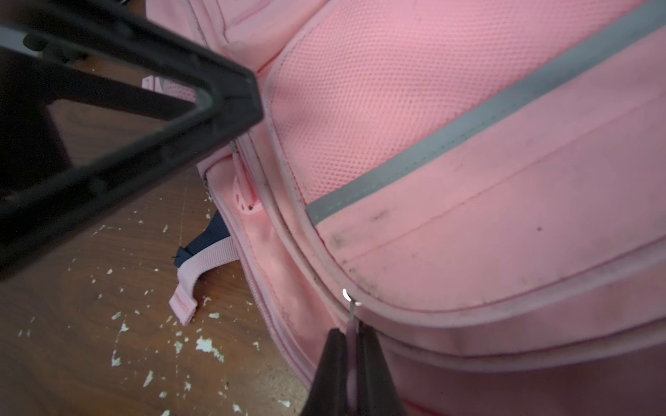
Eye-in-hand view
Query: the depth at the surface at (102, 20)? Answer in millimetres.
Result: It's about 63 millimetres away.
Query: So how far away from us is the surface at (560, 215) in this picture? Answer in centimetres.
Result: Looks like 7.9 centimetres.
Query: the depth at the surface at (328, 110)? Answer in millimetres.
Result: The depth is 109 millimetres.
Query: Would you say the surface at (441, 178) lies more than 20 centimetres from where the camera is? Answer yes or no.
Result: No
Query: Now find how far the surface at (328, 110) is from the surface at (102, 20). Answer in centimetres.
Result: Roughly 7.6 centimetres.
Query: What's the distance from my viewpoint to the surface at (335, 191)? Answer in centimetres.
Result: Its depth is about 10.8 centimetres.
